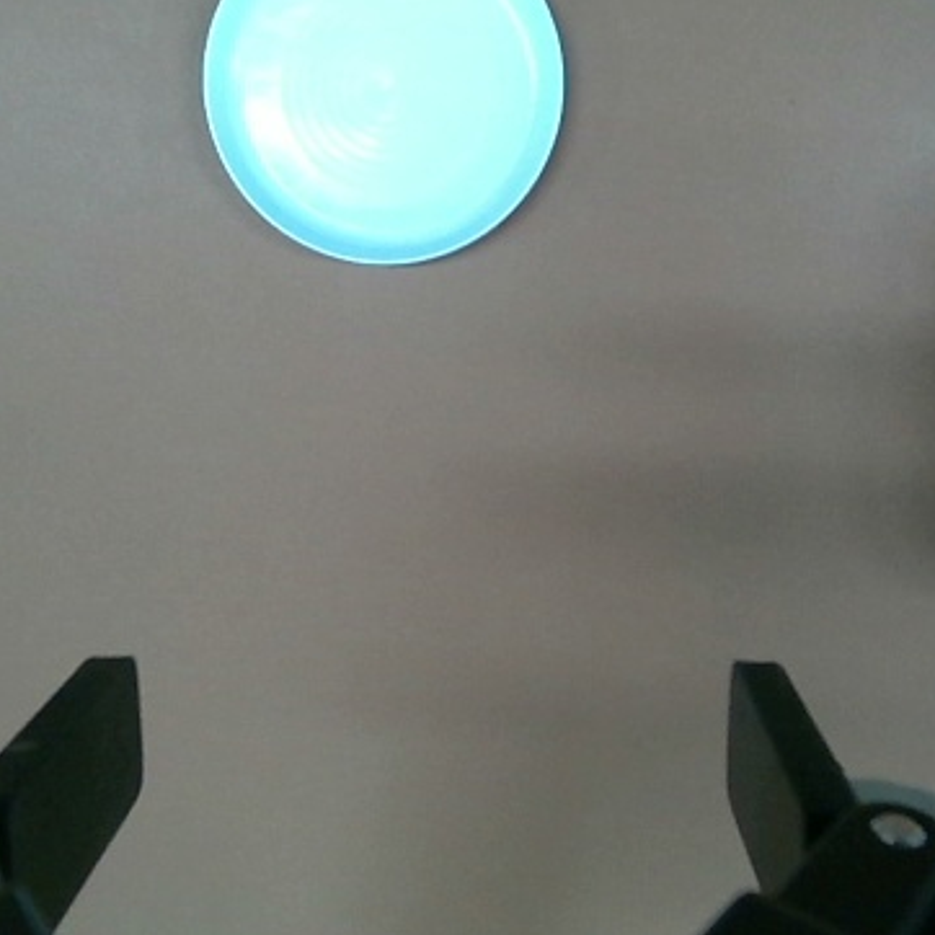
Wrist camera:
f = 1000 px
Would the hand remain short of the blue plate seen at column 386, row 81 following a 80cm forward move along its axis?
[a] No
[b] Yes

a

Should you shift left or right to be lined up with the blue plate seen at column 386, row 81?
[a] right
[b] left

b

